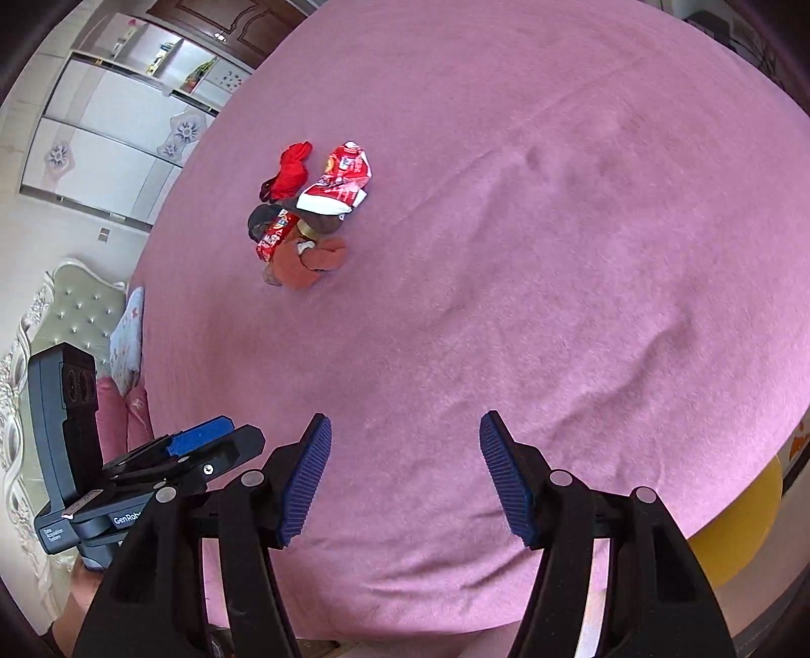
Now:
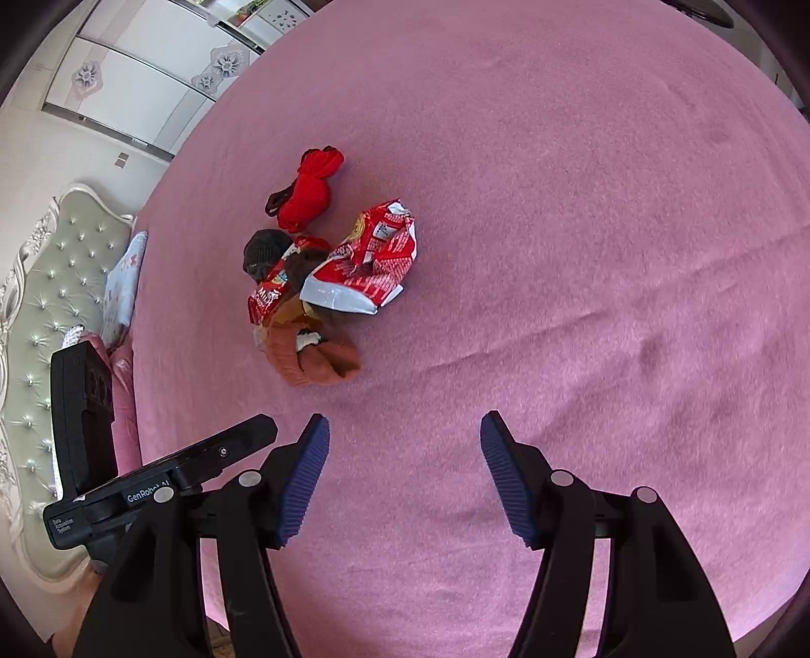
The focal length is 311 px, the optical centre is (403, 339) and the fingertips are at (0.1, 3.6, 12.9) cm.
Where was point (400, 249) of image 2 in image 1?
[358, 170]
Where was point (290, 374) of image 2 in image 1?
[296, 274]
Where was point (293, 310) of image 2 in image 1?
[292, 238]
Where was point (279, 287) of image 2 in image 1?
[279, 231]
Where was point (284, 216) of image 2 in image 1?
[276, 189]
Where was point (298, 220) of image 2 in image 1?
[287, 189]
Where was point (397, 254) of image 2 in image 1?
[357, 174]
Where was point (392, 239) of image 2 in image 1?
[352, 164]
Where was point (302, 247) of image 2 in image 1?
[293, 199]
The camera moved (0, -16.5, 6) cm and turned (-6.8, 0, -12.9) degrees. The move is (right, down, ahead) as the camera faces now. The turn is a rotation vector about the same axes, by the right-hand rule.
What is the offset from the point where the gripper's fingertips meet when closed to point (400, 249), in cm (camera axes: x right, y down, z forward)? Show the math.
In image 1: (358, 170)
Lens distortion: too large to triangulate
Depth by eye ≈ 22.7 cm
Right of the camera ≈ -0.3 cm
Down from the camera ≈ -6.8 cm
Offset = (right, down, depth) - fingertips = (-0.3, -6.8, 22.7) - (0.1, 3.6, 12.9) = (-0.4, -10.4, 9.8) cm
Between the fingers? no
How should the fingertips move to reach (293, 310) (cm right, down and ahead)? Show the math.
In image 1: (292, 238)
Lens distortion: too large to triangulate
Depth by eye ≈ 27.3 cm
Right of the camera ≈ -10.2 cm
Down from the camera ≈ -2.7 cm
Offset = (right, down, depth) - fingertips = (-10.2, -2.7, 27.3) - (0.1, 3.6, 12.9) = (-10.3, -6.3, 14.4) cm
Between the fingers? no
